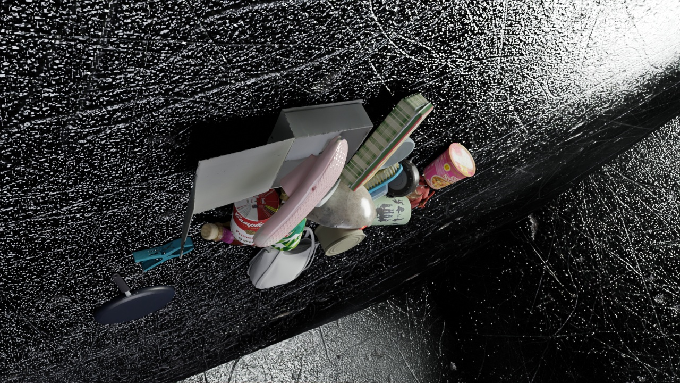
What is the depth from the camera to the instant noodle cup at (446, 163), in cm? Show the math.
Edges: (422, 175), (472, 156)
True size parallel to the image plane ~ 13.9 cm
Apparent size = sqrt((472 - 422)**2 + (175 - 156)**2) = 53 px
Focal length ~ 490 px
Distance = focal length * true size / apparent size = 490 * 13.9 / 53 = 128.5 cm
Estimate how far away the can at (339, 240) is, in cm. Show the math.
Edges: (314, 232), (365, 237)
True size parallel to the image plane ~ 14.4 cm
Apparent size = sqrt((365 - 314)**2 + (237 - 232)**2) = 51 px
Distance = focal length * true size / apparent size = 490 * 14.4 / 51 = 138.4 cm
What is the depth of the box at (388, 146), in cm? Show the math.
Edges: (423, 96), (346, 185)
True size parallel to the image plane ~ 22.2 cm
Apparent size = sqrt((423 - 346)**2 + (185 - 96)**2) = 118 px
Distance = focal length * true size / apparent size = 490 * 22.2 / 118 = 92.2 cm
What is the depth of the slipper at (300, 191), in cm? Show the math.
Edges: (348, 145), (253, 240)
True size parallel to the image plane ~ 21.1 cm
Apparent size = sqrt((348 - 253)**2 + (240 - 145)**2) = 134 px
Distance = focal length * true size / apparent size = 490 * 21.1 / 134 = 77.2 cm
